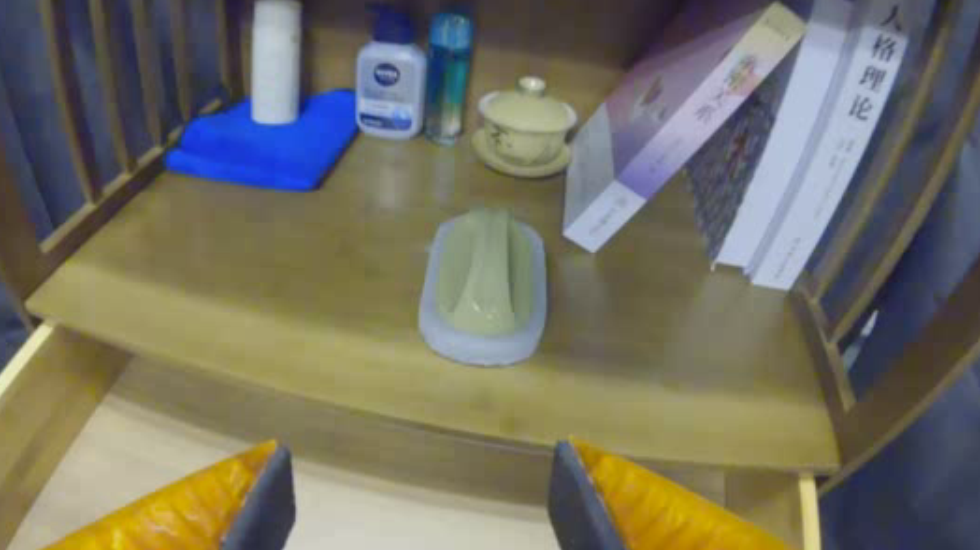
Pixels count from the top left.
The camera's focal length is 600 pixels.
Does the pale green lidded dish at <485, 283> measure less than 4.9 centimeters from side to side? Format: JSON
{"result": false}

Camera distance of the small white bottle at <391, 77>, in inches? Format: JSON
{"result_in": 20.1}

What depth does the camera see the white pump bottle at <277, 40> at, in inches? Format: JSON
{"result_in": 19.9}

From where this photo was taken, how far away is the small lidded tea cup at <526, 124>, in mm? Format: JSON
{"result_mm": 478}

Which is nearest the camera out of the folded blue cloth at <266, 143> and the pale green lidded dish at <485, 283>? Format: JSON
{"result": "pale green lidded dish"}

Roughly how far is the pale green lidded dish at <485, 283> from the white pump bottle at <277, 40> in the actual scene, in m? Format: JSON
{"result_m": 0.332}

